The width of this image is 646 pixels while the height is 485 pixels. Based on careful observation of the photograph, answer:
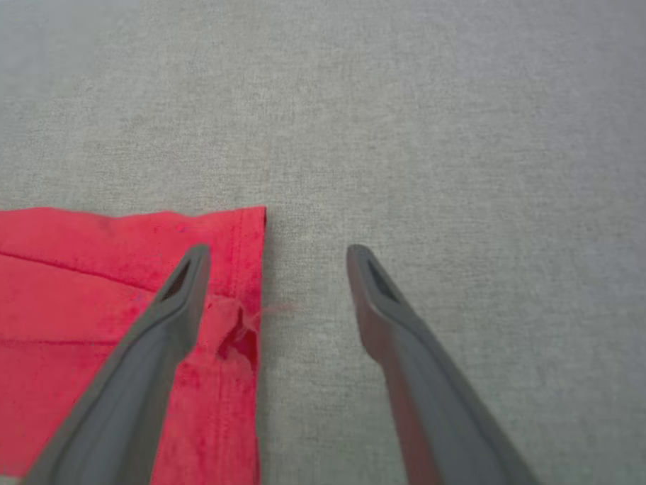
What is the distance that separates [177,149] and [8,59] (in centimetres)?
21.7

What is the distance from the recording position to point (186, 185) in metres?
0.19

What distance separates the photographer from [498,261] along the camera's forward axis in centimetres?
17.6

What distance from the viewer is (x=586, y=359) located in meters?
0.16

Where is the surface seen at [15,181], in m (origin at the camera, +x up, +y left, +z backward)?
(0.039, 0.198, -0.194)

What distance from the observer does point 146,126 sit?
20.9 cm

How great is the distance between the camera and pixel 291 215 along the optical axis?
0.602 ft

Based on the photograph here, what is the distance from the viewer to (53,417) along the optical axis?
146 mm

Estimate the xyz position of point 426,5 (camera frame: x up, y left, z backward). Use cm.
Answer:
(17.2, -7.5, -25.6)

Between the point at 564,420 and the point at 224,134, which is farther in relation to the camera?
the point at 224,134

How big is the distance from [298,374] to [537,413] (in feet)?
0.33

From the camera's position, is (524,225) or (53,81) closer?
(524,225)

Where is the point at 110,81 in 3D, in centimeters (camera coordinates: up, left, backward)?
(11.8, 15.5, -23.0)

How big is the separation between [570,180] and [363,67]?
0.13 meters

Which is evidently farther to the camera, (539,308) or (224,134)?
(224,134)

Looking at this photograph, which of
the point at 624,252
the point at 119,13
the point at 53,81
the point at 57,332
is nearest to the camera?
the point at 57,332

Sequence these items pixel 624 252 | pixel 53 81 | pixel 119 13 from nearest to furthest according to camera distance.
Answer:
pixel 624 252 < pixel 53 81 < pixel 119 13

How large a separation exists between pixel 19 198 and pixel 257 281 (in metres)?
0.17

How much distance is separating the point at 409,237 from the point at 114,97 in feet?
0.71

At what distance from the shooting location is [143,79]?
9.04 inches

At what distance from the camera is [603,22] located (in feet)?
0.81

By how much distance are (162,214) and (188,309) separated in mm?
118

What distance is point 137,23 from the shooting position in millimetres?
265
